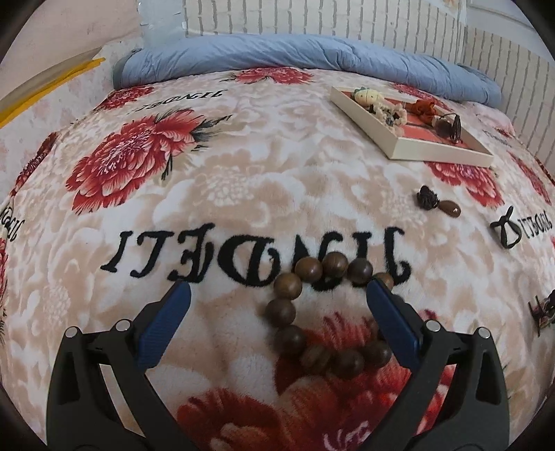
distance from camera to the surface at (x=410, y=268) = 15 centimetres.
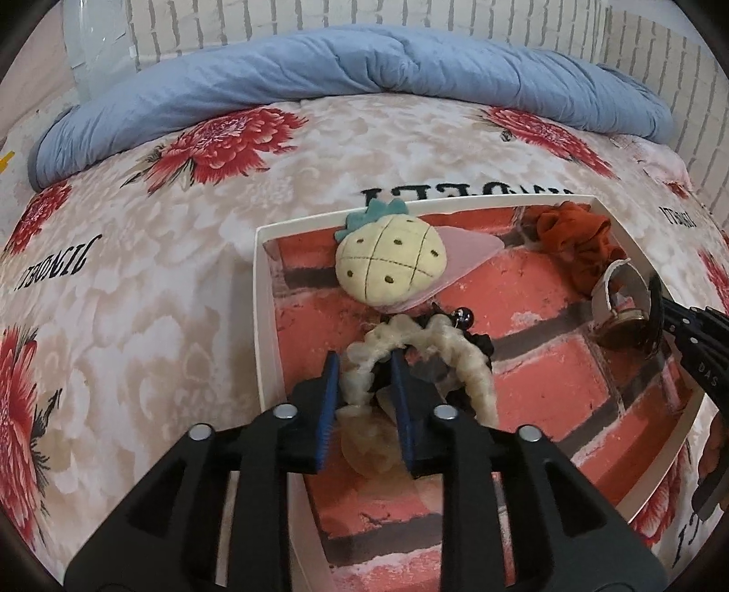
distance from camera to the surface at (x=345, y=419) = 11 centimetres.
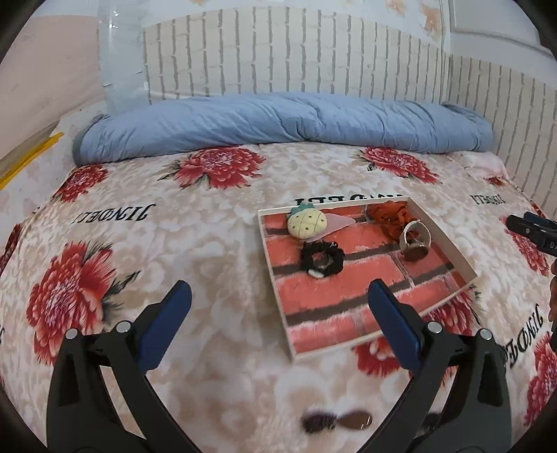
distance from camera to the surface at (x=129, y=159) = 66 centimetres.
